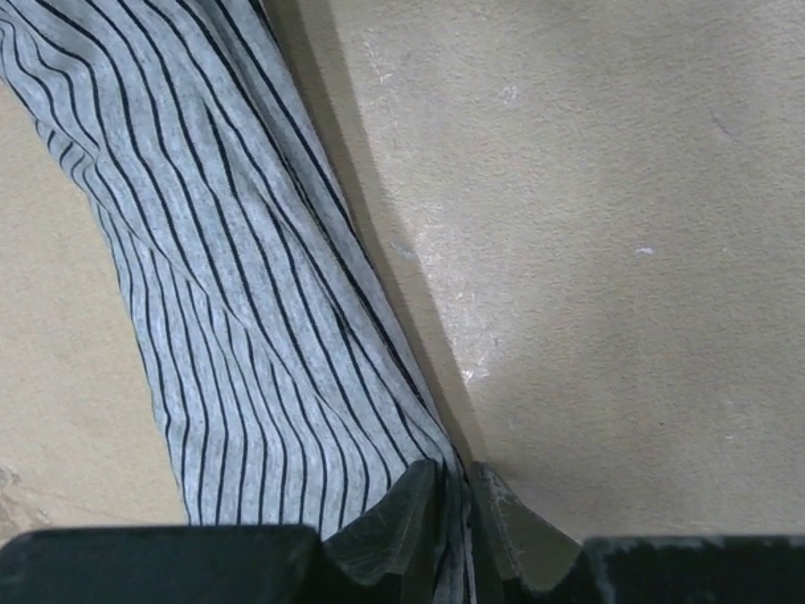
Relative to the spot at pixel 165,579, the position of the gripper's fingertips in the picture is higher.
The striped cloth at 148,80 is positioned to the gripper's left.
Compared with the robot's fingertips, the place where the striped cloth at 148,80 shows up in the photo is higher.
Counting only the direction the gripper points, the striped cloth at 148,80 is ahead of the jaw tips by 0.057 m.
